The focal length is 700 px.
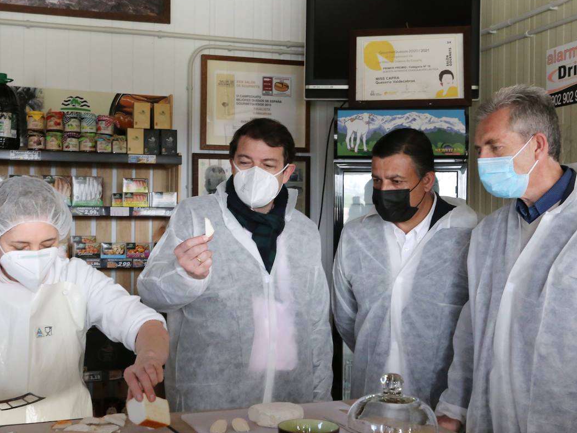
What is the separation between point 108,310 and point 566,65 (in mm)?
2863

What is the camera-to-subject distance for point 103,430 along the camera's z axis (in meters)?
1.57

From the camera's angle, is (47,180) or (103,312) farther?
(47,180)

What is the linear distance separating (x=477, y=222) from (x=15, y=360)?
1696mm

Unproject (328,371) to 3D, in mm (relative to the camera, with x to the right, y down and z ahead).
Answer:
(151, 580, 2637)

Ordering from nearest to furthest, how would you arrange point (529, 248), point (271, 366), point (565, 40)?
point (529, 248), point (271, 366), point (565, 40)

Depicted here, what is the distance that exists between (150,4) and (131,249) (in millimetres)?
1600

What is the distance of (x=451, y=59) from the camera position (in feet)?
13.3

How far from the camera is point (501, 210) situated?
2.32 meters

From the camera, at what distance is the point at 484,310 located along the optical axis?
2207 millimetres

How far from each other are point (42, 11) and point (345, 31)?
1878 mm

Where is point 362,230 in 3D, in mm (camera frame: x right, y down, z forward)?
(288, 55, 2755)

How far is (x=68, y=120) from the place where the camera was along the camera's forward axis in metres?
3.99

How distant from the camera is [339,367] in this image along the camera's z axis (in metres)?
4.23

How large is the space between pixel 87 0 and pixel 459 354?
3.32 m

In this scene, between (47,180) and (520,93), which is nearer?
(520,93)

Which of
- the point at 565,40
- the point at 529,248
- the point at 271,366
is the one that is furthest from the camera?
the point at 565,40

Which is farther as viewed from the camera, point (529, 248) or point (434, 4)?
point (434, 4)

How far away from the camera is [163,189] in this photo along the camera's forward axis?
4505 mm

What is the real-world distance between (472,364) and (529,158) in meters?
0.69

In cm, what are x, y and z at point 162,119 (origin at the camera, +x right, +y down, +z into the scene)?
(-76, -58, 421)

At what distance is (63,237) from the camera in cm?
215

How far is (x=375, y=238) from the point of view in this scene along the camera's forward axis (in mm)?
2709
